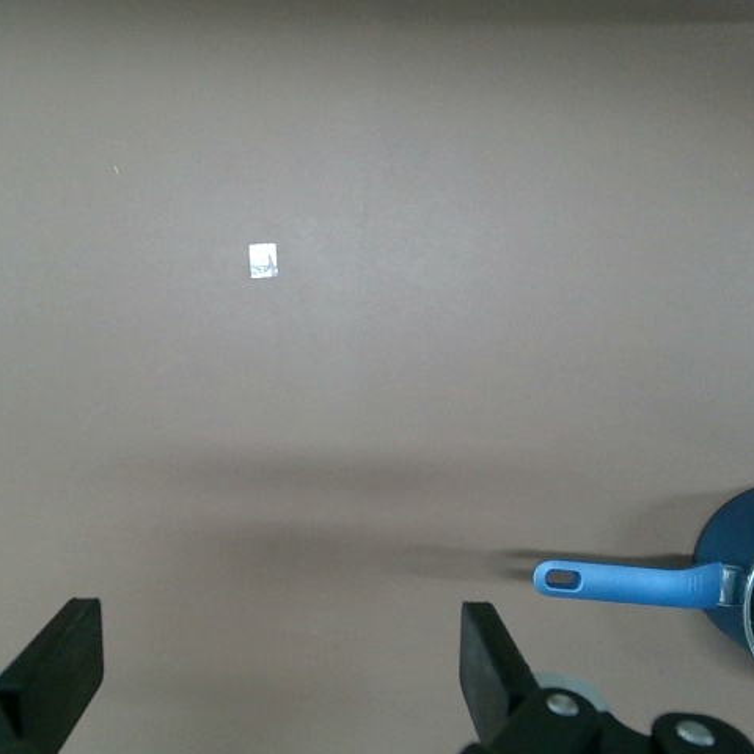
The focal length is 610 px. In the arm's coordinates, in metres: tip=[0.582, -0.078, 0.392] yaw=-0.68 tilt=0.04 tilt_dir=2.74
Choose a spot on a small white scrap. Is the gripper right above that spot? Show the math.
Small white scrap: pixel (263, 259)
Where the gripper would land: (329, 407)
Gap right in the picture ≈ -0.059 m
Gap up in the picture ≈ 0.136 m
Picture right, in the arm's axes = (cos(yaw), sin(yaw)) = (cos(-0.68), sin(-0.68)) = (0.778, -0.629)
Picture up, in the arm's axes = (-sin(yaw), cos(yaw)) = (0.629, 0.778)
Move = gap right × picture right + gap up × picture up = -0.059 × (0.778, -0.629) + 0.136 × (0.629, 0.778) = (0.040, 0.143) m
Target = tip + move = (0.582, -0.078) + (0.040, 0.143) = (0.622, 0.065) m
Length of the move = √(0.040² + 0.143²) = 0.148 m
Lined up (within 0.02 m)? 0.148 ≥ 0.02, so no
